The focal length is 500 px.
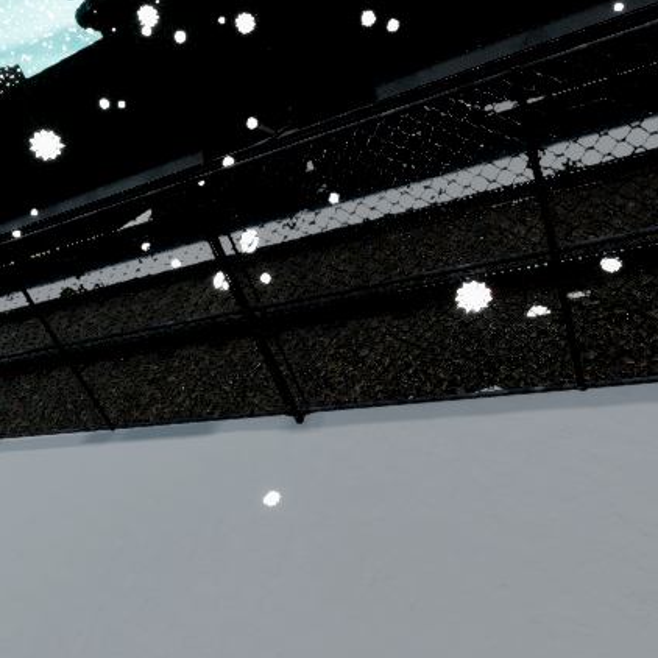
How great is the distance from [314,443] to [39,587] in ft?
7.49

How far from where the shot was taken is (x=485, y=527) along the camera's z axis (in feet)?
10.6

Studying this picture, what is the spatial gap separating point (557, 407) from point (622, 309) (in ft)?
3.34

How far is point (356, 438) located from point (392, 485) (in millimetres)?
455

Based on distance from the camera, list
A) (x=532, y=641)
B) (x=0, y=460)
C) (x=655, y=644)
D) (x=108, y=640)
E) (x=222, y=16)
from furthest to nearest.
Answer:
(x=222, y=16) → (x=0, y=460) → (x=108, y=640) → (x=532, y=641) → (x=655, y=644)

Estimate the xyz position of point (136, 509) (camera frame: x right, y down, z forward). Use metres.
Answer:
(-1.52, 1.37, 4.03)

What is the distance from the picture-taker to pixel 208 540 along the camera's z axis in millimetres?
3557

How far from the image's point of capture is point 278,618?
10.3ft

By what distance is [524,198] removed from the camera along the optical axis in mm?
5970

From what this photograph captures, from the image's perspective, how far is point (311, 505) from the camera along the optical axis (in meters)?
3.70

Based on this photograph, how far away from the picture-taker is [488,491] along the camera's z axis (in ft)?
11.0

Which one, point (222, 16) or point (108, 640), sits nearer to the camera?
point (108, 640)

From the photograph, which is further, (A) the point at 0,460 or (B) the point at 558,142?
(B) the point at 558,142

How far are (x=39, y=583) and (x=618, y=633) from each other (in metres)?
3.76

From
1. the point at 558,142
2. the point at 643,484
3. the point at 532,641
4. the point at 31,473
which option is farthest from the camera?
the point at 558,142

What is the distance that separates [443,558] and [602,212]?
151 inches

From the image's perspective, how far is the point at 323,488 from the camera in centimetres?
379

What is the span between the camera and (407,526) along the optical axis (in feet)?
11.3

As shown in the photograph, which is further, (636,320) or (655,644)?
(636,320)

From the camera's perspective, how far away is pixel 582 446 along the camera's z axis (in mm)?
3264

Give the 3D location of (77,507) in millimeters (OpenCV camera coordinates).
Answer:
(-2133, 1468, 4308)

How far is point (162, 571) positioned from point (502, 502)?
2.26 metres

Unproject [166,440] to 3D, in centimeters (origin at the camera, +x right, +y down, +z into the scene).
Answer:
(-152, 99, 468)
